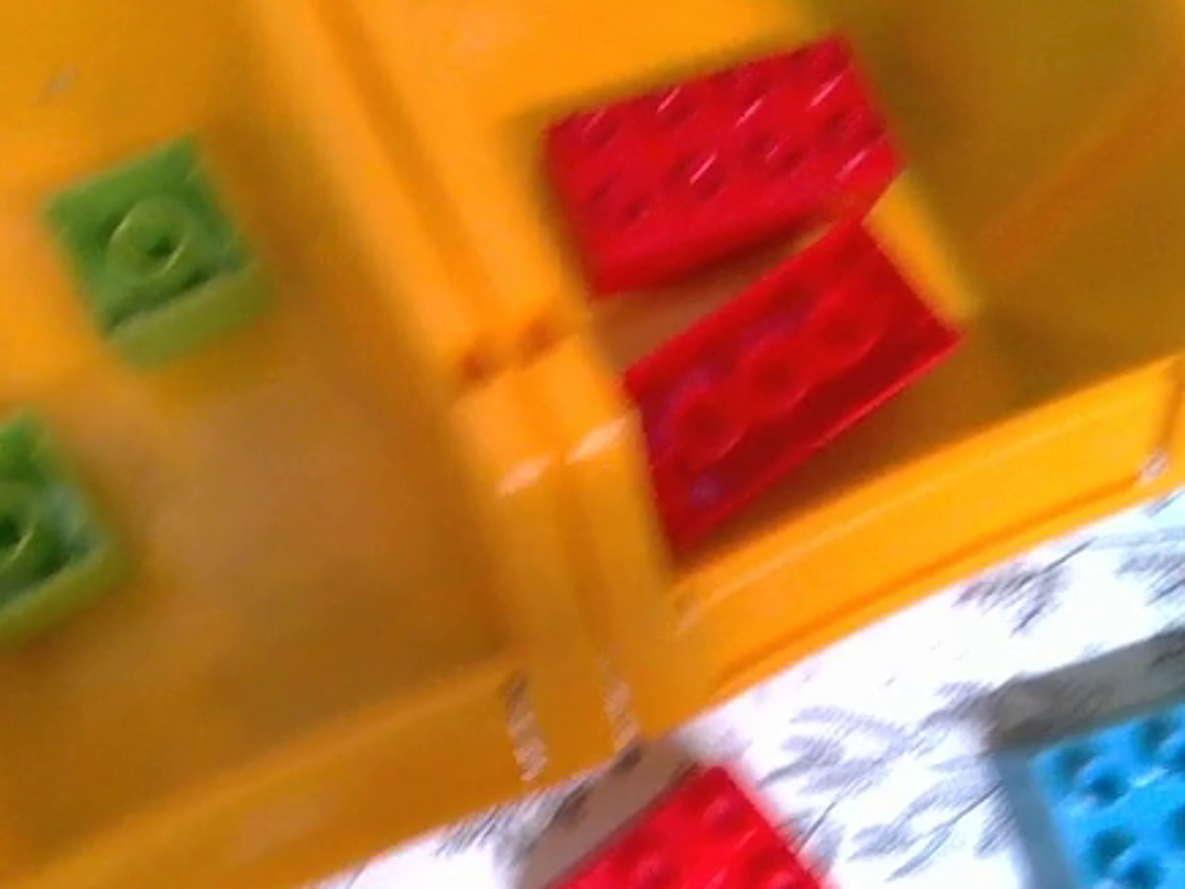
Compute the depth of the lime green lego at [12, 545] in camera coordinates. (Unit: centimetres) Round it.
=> 19
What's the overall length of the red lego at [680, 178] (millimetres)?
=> 64
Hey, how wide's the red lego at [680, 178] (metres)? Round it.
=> 0.03
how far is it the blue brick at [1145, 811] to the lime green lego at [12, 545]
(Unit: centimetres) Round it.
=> 21
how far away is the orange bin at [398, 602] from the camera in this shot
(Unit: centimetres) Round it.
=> 21
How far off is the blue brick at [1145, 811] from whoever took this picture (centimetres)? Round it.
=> 19
